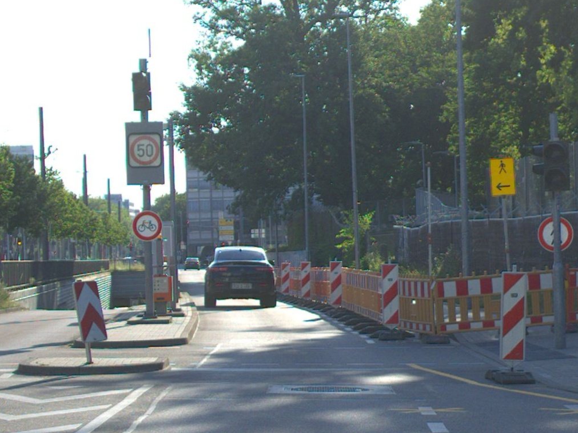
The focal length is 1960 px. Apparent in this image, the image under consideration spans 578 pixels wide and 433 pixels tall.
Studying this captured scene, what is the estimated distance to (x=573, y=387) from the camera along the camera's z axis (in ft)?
72.8

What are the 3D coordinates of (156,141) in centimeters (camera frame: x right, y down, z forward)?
(-259, -145, 3842)

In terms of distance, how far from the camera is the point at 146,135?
126 ft

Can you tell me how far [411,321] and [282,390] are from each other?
38.5 ft

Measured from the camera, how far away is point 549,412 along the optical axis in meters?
18.8

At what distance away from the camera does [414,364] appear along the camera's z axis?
2713cm

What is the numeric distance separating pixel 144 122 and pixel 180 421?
20.8 metres

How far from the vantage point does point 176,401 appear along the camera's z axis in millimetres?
20161

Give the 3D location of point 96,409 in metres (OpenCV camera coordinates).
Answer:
(-1.87, 1.88, 19.18)

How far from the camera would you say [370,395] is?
21229 mm

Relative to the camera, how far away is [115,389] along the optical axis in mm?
21945

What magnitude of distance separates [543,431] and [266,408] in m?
3.80

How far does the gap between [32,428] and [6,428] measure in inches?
10.1

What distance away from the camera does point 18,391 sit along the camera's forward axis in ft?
71.5

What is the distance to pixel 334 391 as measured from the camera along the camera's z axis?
2195cm

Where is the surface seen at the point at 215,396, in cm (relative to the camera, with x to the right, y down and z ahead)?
(-78, 190, 2083)
